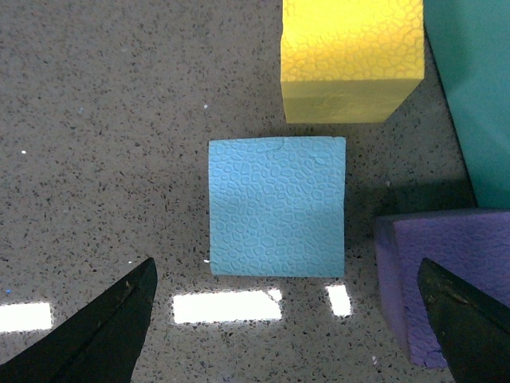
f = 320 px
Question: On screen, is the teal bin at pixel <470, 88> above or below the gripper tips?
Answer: above

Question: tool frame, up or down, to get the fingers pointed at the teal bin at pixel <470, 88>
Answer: up

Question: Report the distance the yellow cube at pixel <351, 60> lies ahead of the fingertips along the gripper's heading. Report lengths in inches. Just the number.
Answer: 3

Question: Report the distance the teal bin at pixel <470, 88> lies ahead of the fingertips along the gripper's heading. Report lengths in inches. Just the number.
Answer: 3

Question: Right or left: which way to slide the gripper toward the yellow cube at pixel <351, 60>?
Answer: right

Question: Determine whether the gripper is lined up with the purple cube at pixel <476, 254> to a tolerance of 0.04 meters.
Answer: no

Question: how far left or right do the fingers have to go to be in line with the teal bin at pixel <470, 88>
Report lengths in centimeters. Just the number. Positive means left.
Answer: -10

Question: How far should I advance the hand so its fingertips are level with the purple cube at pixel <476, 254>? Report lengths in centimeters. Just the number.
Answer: 2

